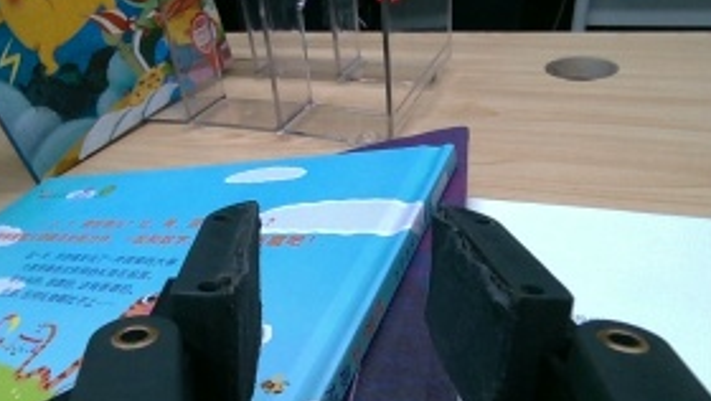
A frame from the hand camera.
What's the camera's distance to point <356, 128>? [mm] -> It's 382 millimetres away.
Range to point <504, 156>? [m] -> Maybe 0.334 metres.
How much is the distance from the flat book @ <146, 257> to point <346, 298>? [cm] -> My estimate is 10.0 centimetres.
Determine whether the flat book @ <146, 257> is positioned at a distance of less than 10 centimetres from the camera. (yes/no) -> no
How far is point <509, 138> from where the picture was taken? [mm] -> 351 millimetres from the camera.
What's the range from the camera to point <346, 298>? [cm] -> About 15.7 centimetres.
